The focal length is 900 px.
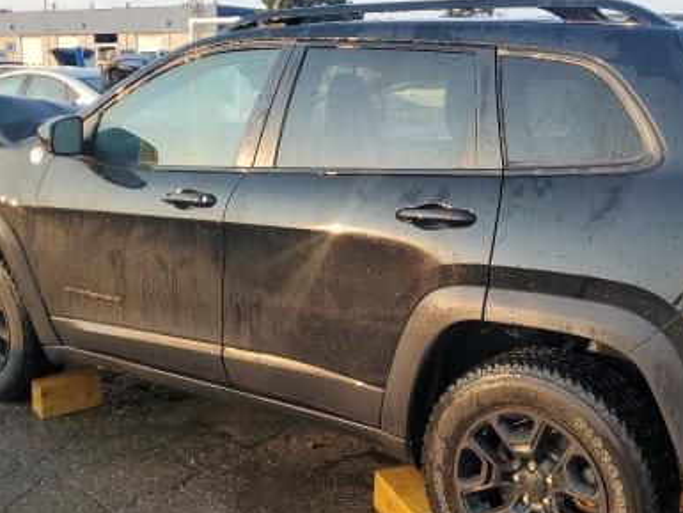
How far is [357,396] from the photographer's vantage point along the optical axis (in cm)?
305

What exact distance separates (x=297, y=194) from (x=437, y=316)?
710 millimetres

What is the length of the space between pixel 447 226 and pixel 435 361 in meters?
0.46

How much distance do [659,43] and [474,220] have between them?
29.0 inches

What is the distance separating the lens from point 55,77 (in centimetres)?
1174

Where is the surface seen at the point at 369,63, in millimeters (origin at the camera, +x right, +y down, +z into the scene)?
(101, -670, 3151)

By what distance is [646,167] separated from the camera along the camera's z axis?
2.45 metres

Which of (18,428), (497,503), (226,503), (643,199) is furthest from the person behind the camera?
(18,428)

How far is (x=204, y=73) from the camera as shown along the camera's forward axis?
3.68m

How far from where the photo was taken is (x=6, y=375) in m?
4.39

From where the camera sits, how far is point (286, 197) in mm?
3151

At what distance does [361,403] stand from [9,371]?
6.88 ft

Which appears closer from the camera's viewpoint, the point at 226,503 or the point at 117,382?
the point at 226,503

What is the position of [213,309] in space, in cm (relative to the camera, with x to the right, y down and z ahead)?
(-47, 20, 340)

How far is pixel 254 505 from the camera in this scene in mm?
3425

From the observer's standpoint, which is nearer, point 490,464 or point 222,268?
point 490,464

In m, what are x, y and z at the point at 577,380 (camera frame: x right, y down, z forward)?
(0.68, 0.36, 2.54)

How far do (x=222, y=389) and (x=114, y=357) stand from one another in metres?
0.63

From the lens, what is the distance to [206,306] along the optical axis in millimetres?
3419

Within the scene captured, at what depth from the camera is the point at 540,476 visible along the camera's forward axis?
2.70 m

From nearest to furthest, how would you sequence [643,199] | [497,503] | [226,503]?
[643,199], [497,503], [226,503]

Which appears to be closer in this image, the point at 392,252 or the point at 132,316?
the point at 392,252

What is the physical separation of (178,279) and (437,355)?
3.74 feet
